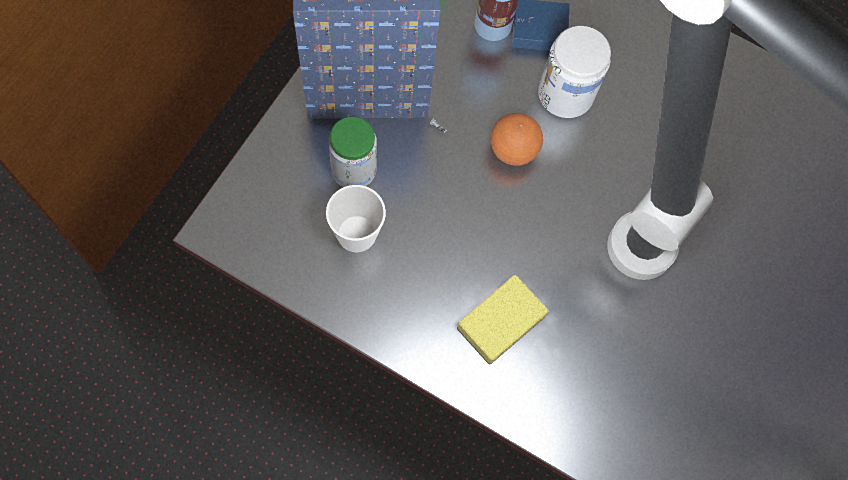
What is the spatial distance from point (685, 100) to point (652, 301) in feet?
1.529

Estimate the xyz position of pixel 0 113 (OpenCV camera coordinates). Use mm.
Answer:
(-655, -196, 1563)

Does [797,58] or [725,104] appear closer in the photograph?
[797,58]

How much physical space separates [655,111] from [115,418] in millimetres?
1277

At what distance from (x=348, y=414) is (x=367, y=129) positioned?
0.897m

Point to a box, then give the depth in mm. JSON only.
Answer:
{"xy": [539, 23], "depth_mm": 1597}

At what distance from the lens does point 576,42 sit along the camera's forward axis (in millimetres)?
1462

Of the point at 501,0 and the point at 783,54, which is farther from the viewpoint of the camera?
the point at 501,0

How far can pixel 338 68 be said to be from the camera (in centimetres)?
140.7

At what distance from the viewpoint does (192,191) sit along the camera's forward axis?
7.513ft

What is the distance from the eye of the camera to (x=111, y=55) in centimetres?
177.6

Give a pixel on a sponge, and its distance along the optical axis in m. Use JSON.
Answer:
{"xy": [502, 319], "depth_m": 1.428}

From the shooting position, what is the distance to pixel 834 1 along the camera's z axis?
2540 mm

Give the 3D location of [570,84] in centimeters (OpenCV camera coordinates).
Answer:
(21.3, -22.6, 147.1)

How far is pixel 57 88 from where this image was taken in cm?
167.3

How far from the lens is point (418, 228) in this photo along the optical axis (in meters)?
1.504

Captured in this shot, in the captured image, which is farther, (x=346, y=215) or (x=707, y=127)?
(x=346, y=215)

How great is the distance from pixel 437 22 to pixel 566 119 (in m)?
0.354

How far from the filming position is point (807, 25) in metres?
0.915
